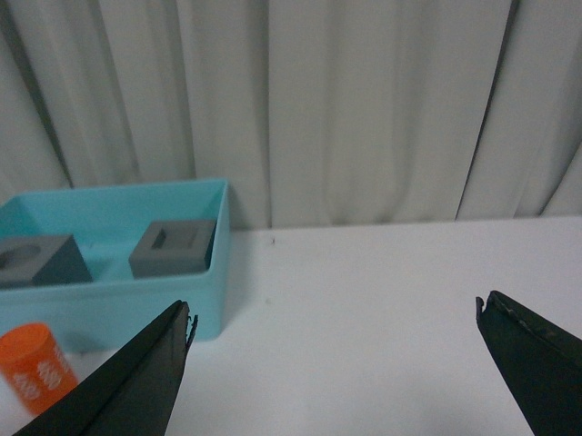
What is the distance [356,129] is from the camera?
0.539 metres

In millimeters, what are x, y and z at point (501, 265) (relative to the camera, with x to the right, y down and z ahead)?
(309, 64, 529)

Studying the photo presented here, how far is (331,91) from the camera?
19.63 inches

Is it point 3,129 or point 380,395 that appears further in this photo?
point 3,129

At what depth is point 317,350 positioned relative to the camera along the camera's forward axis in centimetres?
40.8

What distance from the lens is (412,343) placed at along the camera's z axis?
413 mm

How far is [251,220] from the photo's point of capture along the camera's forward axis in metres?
0.618

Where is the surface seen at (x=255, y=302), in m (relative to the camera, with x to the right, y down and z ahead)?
(-0.047, 0.105, 0.477)

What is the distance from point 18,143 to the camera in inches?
20.47

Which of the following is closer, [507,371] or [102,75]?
[507,371]

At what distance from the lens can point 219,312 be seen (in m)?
0.415

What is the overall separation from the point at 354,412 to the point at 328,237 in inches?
11.83

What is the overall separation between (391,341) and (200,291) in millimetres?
224

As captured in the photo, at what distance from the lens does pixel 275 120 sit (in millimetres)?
508

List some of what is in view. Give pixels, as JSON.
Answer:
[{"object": "box", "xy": [155, 301]}]

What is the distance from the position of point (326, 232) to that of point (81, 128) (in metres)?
0.398

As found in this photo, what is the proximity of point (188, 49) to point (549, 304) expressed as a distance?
0.561m
